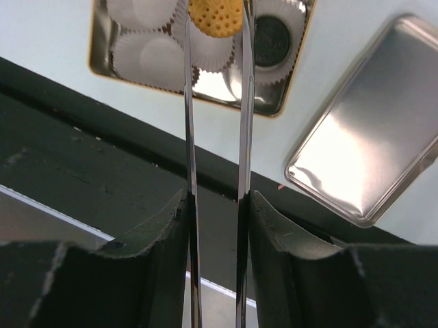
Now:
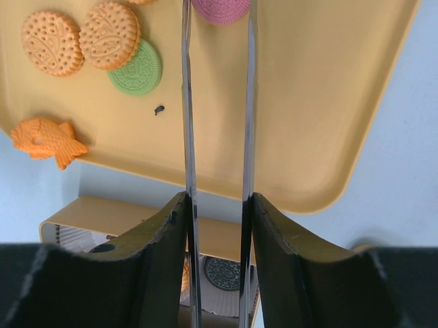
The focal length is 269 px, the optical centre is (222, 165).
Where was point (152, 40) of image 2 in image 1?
out of view
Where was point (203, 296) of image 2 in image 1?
[241, 65]
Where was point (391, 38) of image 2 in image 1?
out of view
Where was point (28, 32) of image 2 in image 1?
out of view
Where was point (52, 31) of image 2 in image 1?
out of view
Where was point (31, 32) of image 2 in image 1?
out of view
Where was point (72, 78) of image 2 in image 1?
out of view
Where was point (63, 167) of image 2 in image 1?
out of view
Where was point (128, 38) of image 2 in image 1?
out of view
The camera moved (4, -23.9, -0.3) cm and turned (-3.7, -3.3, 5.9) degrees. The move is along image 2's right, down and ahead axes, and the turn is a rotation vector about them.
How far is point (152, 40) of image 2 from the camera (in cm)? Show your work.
Same point in image 1: out of view, so can't triangulate
Depth ≈ 20.1 cm
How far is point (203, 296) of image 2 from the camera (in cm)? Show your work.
Same point in image 1: (241, 65)
Lens distortion: small
With the camera's turn undone = (241, 65) rotated by (3.7, 3.3, -5.9) degrees = (246, 42)
Disparity in y = 42 - 296 = -254 px
Pixels from centre = 42 - 165 = -123 px
Depth = (focal length * move down - pixels from centre * move ahead) / disparity = (269 * (-23.9) - (-123) * (-0.3)) / (-254) = (-6429.1 - 36.9) / (-254) = -6466 / (-254) = 25.5 cm
